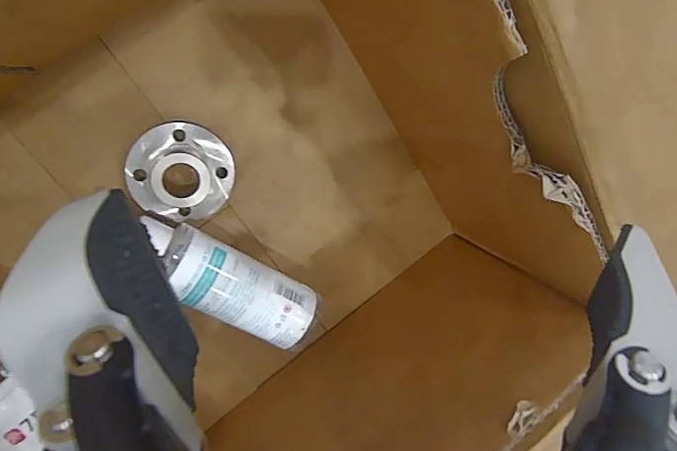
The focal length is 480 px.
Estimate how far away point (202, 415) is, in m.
0.311
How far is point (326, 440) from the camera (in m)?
0.261
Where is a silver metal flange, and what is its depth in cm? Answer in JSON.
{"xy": [177, 168], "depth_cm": 26.5}
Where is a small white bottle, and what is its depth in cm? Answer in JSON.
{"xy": [212, 278], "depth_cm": 25.1}
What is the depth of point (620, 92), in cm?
17.1
